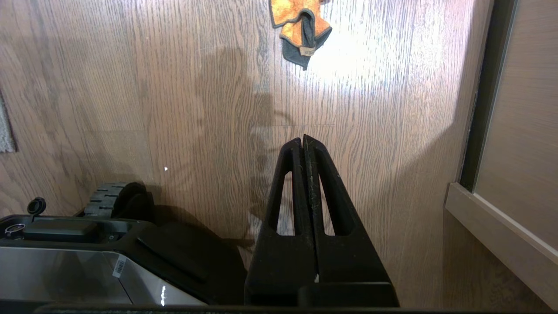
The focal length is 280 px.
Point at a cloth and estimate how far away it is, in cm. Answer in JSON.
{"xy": [295, 13], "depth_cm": 45.0}
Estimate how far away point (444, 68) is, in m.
0.498
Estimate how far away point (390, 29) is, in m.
0.480
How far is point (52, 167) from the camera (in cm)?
58.5
